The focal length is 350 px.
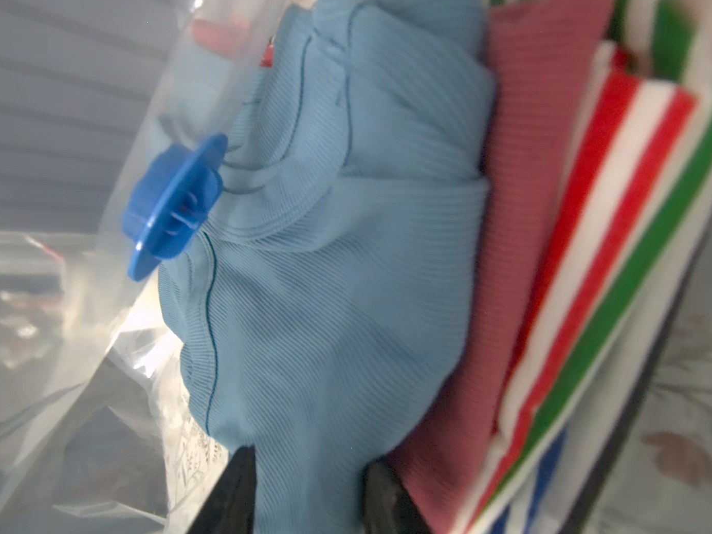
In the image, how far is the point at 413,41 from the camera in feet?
0.266

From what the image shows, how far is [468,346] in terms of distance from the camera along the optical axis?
9.7 cm

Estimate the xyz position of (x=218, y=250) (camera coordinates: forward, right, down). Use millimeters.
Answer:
(155, -65, -7)

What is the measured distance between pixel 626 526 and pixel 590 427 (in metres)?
0.026

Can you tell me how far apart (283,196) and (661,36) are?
3.89 inches

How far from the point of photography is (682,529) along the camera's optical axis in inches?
3.62

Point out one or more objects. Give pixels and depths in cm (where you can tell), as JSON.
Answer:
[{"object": "valve cap", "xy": [175, 208], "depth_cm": 10.3}, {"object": "striped cloth", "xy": [607, 208], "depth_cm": 8.1}, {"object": "pink garment", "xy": [527, 181]}]

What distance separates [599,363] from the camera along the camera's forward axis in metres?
0.090

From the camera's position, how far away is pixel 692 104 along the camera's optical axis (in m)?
0.074

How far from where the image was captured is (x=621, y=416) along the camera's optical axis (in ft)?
0.315

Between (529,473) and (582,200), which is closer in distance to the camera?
(582,200)

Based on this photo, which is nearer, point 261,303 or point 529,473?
point 529,473

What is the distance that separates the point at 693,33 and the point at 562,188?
0.034 meters

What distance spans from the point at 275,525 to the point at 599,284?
105 mm

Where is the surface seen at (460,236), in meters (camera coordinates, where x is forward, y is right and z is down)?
(0.088, 0.024, -0.007)

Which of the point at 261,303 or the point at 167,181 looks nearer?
the point at 167,181

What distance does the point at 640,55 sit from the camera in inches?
3.35

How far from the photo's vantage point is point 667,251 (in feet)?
0.283
